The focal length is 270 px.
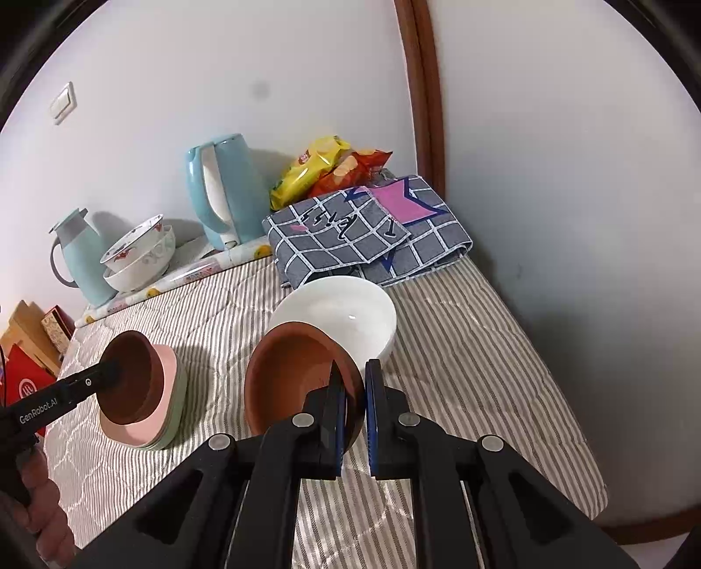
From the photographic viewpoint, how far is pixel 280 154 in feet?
1.648

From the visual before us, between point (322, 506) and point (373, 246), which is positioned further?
point (373, 246)

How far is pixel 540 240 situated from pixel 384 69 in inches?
18.14

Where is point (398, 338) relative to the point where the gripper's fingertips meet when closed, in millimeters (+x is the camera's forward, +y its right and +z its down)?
(160, 45, 8)

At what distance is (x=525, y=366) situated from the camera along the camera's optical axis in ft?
0.778

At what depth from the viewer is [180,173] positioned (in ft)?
1.489

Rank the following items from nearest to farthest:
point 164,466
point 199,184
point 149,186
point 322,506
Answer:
point 322,506 → point 164,466 → point 199,184 → point 149,186

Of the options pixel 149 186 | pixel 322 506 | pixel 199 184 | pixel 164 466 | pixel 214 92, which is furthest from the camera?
pixel 149 186

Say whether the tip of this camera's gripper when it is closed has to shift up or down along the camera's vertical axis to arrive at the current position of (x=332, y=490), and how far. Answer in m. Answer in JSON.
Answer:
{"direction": "down", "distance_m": 0.128}

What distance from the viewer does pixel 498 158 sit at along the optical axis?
14.16 inches

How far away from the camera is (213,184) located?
1.197 ft

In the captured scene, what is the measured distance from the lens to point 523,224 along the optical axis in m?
0.365

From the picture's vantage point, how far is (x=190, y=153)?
0.980 feet

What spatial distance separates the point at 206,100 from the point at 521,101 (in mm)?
562

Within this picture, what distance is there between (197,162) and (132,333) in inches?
11.18

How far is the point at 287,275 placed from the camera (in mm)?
324

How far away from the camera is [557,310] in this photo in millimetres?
332

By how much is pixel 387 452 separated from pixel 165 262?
0.553 m

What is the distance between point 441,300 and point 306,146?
432 millimetres

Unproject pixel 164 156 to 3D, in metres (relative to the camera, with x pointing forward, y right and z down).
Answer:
(0.414, -0.417, -0.309)

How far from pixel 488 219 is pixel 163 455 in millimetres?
634

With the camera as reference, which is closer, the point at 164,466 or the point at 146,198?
the point at 164,466

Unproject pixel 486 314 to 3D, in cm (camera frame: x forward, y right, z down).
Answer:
(29.2, 15.3, 1.9)

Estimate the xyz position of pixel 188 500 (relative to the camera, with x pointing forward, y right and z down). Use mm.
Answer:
(44, -43, 52)

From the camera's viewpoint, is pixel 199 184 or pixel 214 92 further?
pixel 214 92

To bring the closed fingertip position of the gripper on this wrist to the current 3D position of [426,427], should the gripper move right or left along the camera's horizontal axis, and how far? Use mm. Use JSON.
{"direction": "right", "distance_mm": 20}

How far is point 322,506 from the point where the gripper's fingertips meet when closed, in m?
0.152
